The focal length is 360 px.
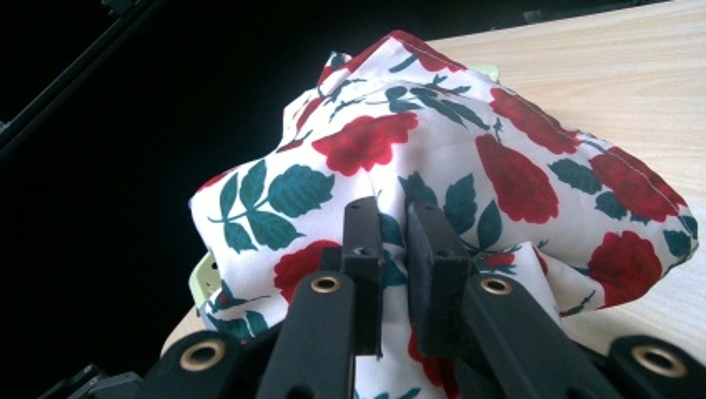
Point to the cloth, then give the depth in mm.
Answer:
(500, 158), 117 mm

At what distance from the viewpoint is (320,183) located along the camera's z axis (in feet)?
0.347

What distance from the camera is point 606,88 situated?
0.307 meters

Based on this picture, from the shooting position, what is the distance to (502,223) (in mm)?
107

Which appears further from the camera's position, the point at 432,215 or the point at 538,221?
the point at 538,221

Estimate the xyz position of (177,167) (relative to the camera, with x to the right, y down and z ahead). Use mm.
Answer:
(-467, -86, 961)

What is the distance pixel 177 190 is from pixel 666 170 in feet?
3.288

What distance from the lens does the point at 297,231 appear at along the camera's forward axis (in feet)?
0.325

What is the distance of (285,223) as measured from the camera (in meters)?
0.100

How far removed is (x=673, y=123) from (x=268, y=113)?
970 mm

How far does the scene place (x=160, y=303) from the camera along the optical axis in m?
1.006

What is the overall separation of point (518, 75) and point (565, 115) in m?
0.094

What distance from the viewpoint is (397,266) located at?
0.298ft

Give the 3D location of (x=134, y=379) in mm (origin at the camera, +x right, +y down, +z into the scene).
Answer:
(-155, 128, 254)

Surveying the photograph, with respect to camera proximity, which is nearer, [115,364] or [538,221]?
[538,221]

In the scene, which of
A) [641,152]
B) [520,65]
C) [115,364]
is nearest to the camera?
[641,152]

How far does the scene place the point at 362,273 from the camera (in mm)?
73

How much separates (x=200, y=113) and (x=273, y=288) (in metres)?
0.978
